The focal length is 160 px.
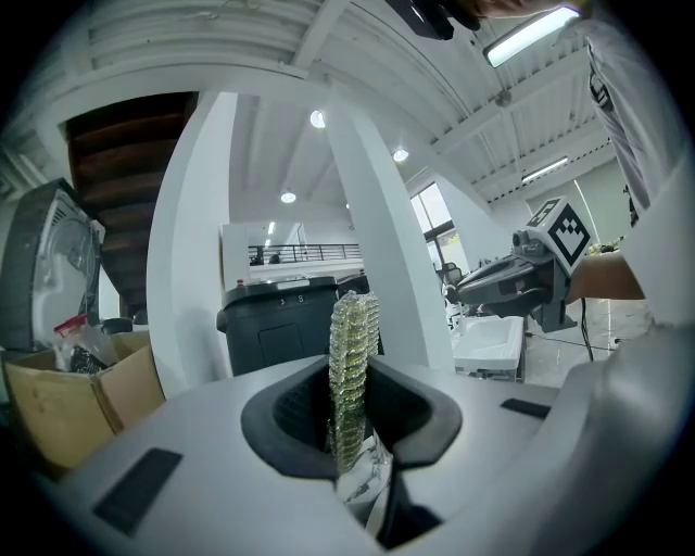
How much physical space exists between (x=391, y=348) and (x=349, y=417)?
0.712 m

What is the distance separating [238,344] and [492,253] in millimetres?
5646

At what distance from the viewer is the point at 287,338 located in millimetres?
608

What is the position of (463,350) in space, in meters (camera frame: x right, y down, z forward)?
(0.639, 0.412, 0.745)

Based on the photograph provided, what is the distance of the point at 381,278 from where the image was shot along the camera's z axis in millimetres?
730

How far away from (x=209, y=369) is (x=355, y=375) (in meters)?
0.868

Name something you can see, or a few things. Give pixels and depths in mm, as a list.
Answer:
- dark bin (283,331): 609 mm
- scrubber (353,370): 82 mm
- white column (380,218): 692 mm

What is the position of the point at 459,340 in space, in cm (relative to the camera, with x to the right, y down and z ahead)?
(73.3, 42.3, 89.9)

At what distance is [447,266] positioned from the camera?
298.2cm

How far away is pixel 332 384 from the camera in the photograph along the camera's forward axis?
0.274 ft

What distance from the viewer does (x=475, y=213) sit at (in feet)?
13.025

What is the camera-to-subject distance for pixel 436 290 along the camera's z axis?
2.207 feet

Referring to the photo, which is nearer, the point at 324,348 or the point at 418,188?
the point at 324,348

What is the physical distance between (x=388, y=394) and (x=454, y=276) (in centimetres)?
355.9

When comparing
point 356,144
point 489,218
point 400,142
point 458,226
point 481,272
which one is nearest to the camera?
point 481,272

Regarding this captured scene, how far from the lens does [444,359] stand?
1.963 feet

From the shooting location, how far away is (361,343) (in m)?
0.083

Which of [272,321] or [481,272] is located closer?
[481,272]
